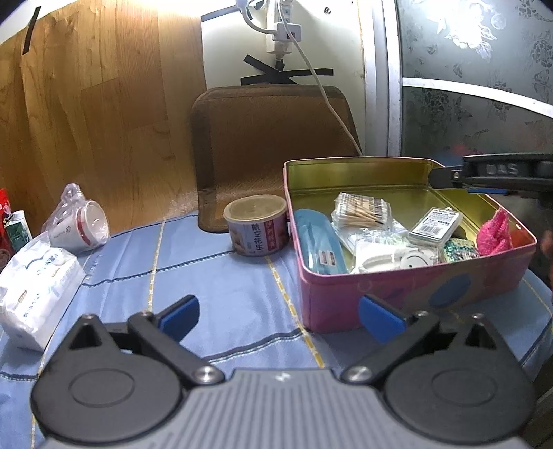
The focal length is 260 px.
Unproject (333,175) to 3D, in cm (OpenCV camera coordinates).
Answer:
(9.2, -11.1, 45.4)

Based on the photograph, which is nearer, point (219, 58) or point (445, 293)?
point (445, 293)

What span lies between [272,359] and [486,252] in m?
0.27

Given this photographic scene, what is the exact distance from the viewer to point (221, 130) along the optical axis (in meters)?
0.47

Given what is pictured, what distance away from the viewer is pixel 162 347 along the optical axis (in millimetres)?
71

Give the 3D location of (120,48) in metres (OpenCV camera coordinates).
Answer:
(-0.315, -0.366, 0.322)

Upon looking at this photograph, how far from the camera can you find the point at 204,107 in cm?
44.6

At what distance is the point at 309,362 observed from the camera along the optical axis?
7.75 inches

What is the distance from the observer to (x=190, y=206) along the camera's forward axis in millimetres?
502

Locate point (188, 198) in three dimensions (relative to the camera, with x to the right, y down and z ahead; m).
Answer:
(-0.197, -0.081, 0.508)

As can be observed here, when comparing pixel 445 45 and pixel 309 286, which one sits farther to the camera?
pixel 445 45

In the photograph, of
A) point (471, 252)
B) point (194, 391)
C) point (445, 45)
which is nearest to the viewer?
point (194, 391)

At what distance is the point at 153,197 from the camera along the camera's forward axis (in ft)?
1.62

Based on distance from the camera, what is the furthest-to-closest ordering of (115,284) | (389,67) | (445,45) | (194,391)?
(389,67), (445,45), (115,284), (194,391)

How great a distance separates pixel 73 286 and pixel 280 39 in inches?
21.91

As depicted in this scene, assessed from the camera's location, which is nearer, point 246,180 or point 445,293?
point 445,293

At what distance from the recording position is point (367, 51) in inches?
19.96

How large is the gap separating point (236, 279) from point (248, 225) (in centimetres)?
6.7

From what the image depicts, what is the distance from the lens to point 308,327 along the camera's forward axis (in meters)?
0.22

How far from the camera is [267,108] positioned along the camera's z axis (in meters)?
0.48

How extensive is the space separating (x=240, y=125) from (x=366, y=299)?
0.45 m

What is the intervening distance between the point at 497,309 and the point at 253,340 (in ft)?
0.87

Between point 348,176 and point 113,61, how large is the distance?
52.1 cm
